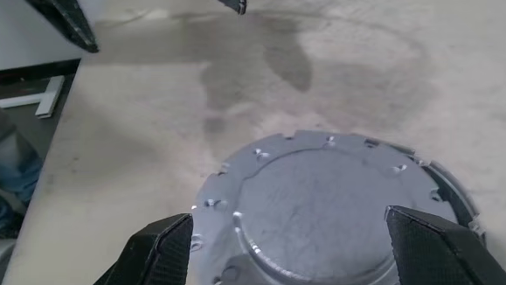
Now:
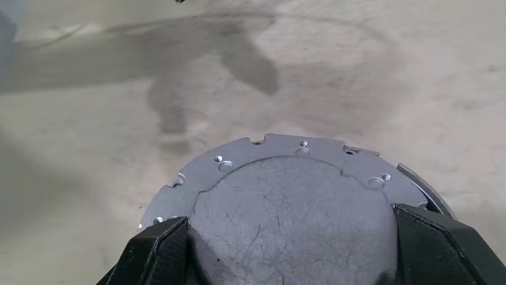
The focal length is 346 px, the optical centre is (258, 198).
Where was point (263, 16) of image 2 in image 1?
[320, 17]
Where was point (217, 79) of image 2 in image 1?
[274, 72]
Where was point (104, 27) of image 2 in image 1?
[169, 13]
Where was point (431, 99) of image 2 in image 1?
[470, 107]
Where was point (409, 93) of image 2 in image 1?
[450, 100]
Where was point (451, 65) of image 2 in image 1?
[493, 78]
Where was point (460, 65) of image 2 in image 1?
[501, 78]
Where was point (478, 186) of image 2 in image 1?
[505, 187]
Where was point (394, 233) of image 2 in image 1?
moved
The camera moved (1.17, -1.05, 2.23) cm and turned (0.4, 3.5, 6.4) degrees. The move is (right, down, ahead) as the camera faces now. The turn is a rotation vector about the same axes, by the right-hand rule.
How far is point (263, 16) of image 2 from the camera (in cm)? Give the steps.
Match in image 1: (320, 17)
Lens distortion: small
Without the rotation = (320, 17) rotated by (-0.4, -3.5, -6.4) degrees = (278, 17)
Shift in x = 278 - 263 = 15 px
Pixels from centre = 278 - 258 = 20 px
Depth = (focal length * move right - pixels from centre * move ahead) / shift = (346 * 1.17 - 20 * 2.23) / 15 = (404.82 - 44.6) / 15 = 360.22 / 15 = 24.0 cm
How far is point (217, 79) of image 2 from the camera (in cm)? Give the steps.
Match in image 1: (274, 72)
Lens distortion: small
Without the rotation = (274, 72) rotated by (-0.4, -3.5, -6.4) degrees = (239, 75)
Shift in x = 239 - 217 = 22 px
Pixels from centre = 239 - 258 = -19 px
Depth = (focal length * move right - pixels from centre * move ahead) / shift = (346 * 1.17 - (-19) * 2.23) / 22 = (404.82 - (-42.37)) / 22 = 447.19 / 22 = 20.3 cm
